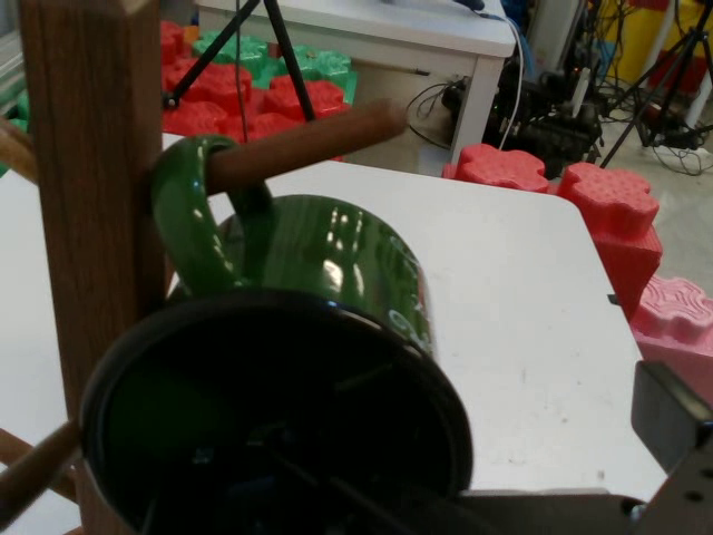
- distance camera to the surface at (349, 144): 0.142 m
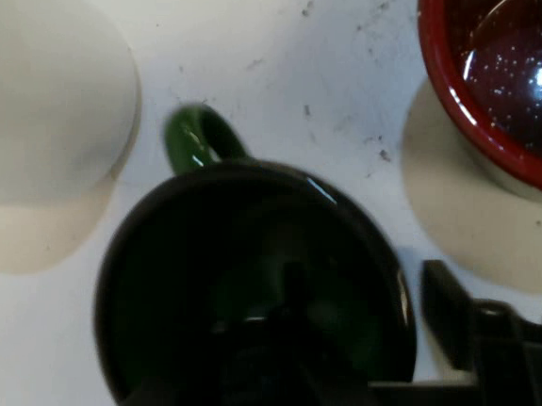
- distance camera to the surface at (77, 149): 0.230 m
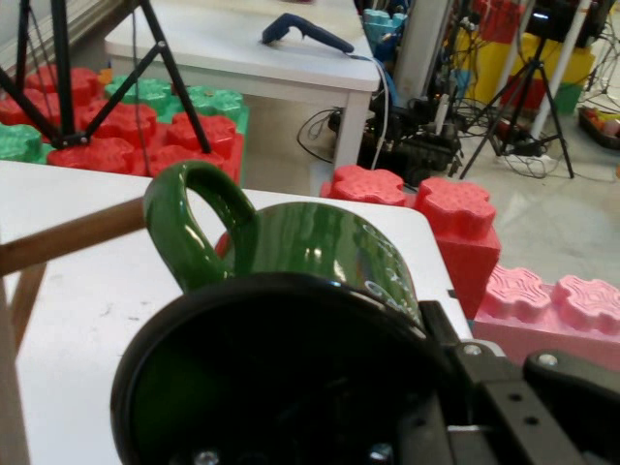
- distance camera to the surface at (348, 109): 1.354 m
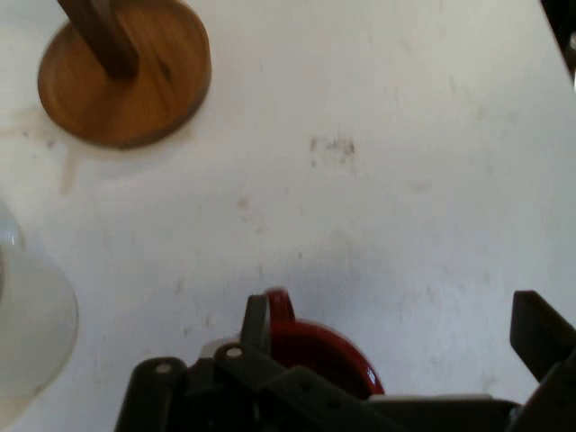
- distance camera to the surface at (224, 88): 0.453 m
